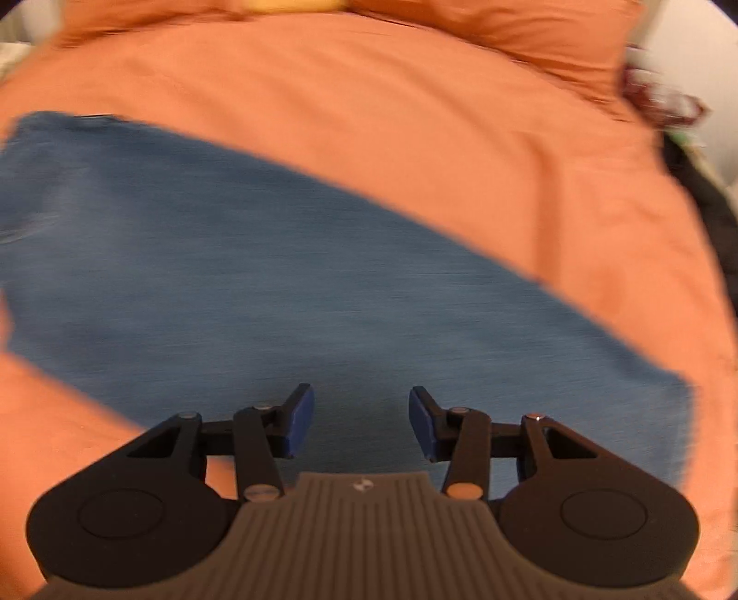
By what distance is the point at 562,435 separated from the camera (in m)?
0.076

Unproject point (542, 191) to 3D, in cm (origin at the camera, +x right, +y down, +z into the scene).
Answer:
(19.8, -13.3, 33.3)

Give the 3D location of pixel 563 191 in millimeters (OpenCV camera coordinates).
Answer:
(229, -138, 334)

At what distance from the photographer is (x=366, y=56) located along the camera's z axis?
0.436 m

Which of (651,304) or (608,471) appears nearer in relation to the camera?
(608,471)

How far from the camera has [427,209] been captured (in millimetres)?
316

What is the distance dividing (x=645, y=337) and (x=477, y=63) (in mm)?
507

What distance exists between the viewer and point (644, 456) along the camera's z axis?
0.746ft

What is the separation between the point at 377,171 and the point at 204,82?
13.01 inches

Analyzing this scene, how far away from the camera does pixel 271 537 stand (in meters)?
0.044

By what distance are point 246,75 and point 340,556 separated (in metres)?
0.551

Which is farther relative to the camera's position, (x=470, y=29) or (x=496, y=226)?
(x=470, y=29)

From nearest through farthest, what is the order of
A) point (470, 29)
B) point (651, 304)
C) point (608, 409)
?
1. point (608, 409)
2. point (651, 304)
3. point (470, 29)

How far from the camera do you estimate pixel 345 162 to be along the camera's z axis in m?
0.333

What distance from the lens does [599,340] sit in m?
0.272

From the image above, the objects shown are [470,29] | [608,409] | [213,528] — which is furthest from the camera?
[470,29]

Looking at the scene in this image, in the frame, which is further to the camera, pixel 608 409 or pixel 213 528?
pixel 608 409

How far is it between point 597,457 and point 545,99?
0.597 metres

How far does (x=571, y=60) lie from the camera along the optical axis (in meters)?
0.449

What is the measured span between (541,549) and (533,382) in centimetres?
24.1

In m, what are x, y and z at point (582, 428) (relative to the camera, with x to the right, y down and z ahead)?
(0.186, 0.101, 0.240)

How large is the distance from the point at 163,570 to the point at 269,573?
0.016m

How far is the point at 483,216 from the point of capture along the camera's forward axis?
319mm
